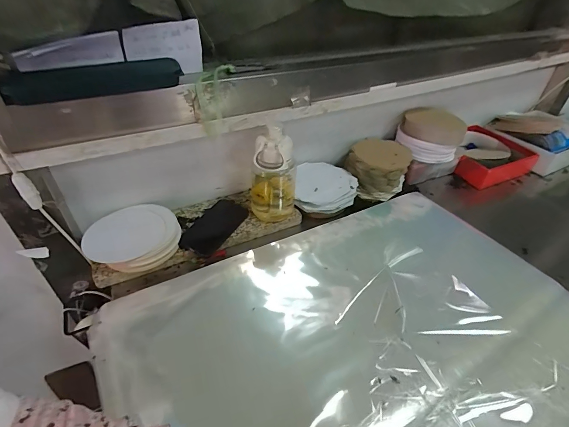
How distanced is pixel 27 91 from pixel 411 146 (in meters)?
0.78

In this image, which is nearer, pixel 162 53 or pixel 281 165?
pixel 162 53

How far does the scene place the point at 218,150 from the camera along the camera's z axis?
2.183ft

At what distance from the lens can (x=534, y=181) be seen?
963mm

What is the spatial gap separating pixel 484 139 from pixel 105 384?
1114 millimetres

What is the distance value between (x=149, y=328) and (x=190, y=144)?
0.33 metres

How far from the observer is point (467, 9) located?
897 mm

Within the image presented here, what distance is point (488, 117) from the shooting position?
3.495 ft

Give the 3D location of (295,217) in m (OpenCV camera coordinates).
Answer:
(0.023, 0.008, 0.717)

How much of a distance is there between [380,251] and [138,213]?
19.61 inches

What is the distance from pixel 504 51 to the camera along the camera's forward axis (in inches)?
33.92

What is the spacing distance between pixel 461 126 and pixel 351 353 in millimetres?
592

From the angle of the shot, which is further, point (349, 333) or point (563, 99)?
point (563, 99)

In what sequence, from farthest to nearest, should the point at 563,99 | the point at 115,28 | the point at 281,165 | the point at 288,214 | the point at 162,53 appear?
the point at 563,99, the point at 288,214, the point at 281,165, the point at 162,53, the point at 115,28

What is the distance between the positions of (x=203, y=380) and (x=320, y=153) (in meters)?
0.54

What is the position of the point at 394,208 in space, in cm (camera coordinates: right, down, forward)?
(24.9, -1.2, 74.7)

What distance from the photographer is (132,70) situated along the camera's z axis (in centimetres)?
50.7

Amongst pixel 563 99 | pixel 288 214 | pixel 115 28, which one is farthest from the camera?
pixel 563 99

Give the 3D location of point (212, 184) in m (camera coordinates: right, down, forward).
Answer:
(-0.156, -0.064, 0.714)

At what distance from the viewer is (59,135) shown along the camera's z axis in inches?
18.45

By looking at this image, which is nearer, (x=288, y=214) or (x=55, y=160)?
(x=55, y=160)

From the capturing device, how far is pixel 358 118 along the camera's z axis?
0.79 m

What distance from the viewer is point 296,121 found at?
65.8cm
